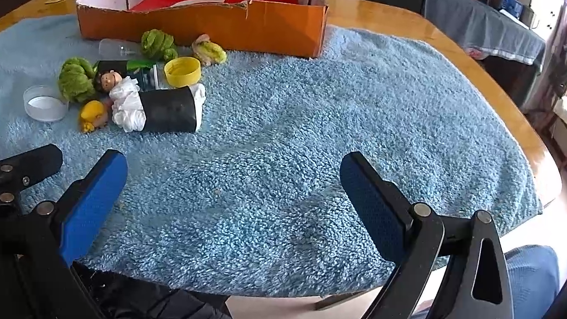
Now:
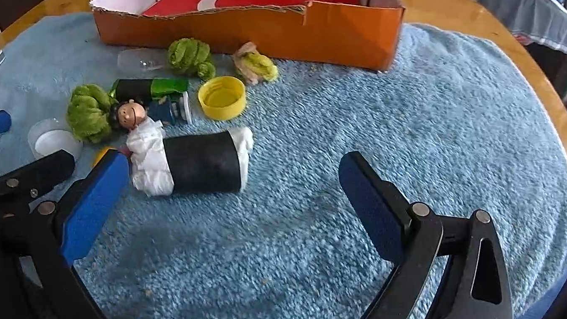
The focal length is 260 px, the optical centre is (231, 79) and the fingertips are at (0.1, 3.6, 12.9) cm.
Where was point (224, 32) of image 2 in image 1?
[184, 27]
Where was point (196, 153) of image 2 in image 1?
[162, 103]
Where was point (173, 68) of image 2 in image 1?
[145, 52]
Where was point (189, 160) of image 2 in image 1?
[156, 107]
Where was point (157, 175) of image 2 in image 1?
[134, 112]
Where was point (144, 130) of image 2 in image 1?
[124, 84]
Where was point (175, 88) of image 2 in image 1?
[146, 65]
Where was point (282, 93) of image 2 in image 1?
[229, 71]
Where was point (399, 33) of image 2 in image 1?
[325, 27]
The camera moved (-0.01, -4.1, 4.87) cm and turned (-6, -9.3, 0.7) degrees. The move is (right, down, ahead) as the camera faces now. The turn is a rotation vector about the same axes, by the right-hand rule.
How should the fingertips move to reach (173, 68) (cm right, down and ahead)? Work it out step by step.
In image 1: (145, 52)
Lens distortion: small
Corrected for the turn = (145, 52) rotated by (6, 9.3, -0.7) degrees = (188, 26)
Shift in y = 26 - 68 = -42 px
Pixels from centre = 26 - 79 = -53 px
Depth = (focal length * move down - pixels from centre * move ahead) / shift = (260 * (-4.1) - (-53) * 4.87) / (-42) = (-1066 - (-258.11)) / (-42) = -807.89 / (-42) = 19.2 cm
Right of the camera = (x - centre x) * depth / focal length = (173 - 231) * 19.2 / 260 = -4.3 cm
Down from the camera = (y - centre y) * depth / focal length = (68 - 79) * 19.2 / 260 = -0.8 cm
Offset = (right, down, depth) - fingertips = (-4.3, -0.8, 19.2) - (0.1, 3.6, 12.9) = (-4.4, -4.4, 6.3) cm
Is that point where the fingertips would close? no
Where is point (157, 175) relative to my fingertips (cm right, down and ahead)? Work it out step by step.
In image 1: (134, 112)
Lens distortion: small
Corrected for the turn = (134, 112) rotated by (6, 9.3, -0.7) degrees = (181, 85)
Shift in y = 85 - 175 = -90 px
Pixels from centre = 85 - 79 = 6 px
Depth = (focal length * move down - pixels from centre * move ahead) / shift = (260 * (-4.1) - 6 * 4.87) / (-90) = (-1066 - 29.22) / (-90) = -1095.22 / (-90) = 12.2 cm
Right of the camera: about -3.8 cm
Down from the camera: about 4.9 cm
Offset = (right, down, depth) - fingertips = (-3.8, 4.9, 12.2) - (0.1, 3.6, 12.9) = (-3.9, 1.3, -0.7) cm
Is that point where the fingertips would close? maybe
